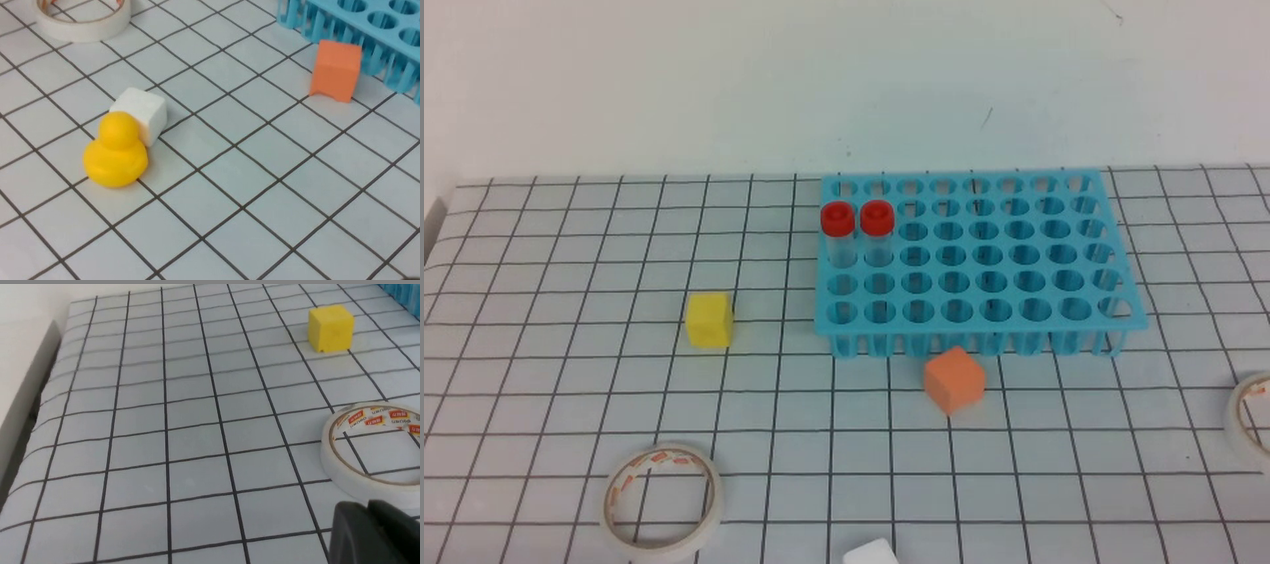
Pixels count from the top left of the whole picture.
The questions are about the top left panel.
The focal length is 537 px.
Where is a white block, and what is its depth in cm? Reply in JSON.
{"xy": [139, 112], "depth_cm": 41.2}
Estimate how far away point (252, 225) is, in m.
0.374
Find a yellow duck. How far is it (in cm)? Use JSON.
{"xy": [115, 152], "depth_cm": 38.7}
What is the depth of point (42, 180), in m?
0.401
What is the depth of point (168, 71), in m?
0.499
